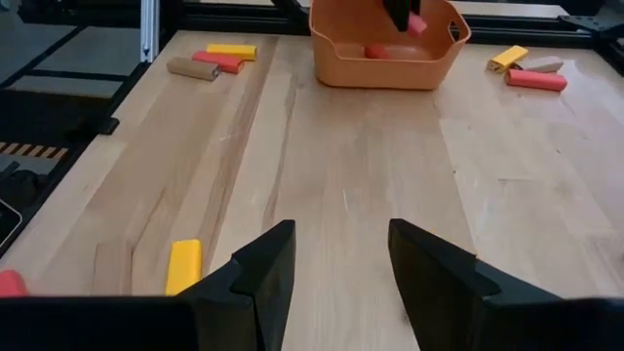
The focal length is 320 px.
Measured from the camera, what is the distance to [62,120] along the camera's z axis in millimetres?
1668

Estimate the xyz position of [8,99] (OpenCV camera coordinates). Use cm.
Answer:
(-174.4, -44.6, 178.6)

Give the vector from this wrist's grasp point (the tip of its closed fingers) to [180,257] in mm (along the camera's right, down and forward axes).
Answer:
(-120, 47, 150)

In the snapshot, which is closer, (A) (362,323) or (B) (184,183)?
(A) (362,323)

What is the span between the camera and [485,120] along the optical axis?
401mm

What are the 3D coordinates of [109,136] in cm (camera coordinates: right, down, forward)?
(-24.4, -5.0, 37.5)

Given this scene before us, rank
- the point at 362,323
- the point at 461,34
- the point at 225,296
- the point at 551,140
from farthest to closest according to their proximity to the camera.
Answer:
1. the point at 461,34
2. the point at 551,140
3. the point at 362,323
4. the point at 225,296

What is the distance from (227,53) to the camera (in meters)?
0.481

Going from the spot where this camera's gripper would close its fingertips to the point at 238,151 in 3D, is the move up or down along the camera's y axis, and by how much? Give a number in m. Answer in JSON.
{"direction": "up", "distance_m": 0.049}

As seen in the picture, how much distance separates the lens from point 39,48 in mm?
2179

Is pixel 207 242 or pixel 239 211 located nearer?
pixel 207 242

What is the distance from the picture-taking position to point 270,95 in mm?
431

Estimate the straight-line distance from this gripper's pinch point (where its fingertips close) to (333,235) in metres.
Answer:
0.186

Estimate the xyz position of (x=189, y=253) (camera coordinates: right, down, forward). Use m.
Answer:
(-0.103, 0.063, 0.262)

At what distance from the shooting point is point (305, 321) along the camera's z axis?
24.2cm

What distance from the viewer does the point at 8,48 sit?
7.143 feet

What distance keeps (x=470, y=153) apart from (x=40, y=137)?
6.534ft

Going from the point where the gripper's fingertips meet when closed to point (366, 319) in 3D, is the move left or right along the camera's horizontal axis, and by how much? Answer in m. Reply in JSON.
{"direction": "right", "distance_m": 0.030}

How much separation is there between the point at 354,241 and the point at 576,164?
0.911ft

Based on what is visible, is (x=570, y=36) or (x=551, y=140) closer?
(x=551, y=140)

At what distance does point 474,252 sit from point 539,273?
0.178 feet

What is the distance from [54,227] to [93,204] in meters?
0.036

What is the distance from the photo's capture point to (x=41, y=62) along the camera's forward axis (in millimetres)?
2051

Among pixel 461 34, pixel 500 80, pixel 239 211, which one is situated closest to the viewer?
pixel 239 211

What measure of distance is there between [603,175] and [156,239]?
0.466m

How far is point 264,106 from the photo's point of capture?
415mm

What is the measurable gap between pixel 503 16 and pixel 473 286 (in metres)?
0.665
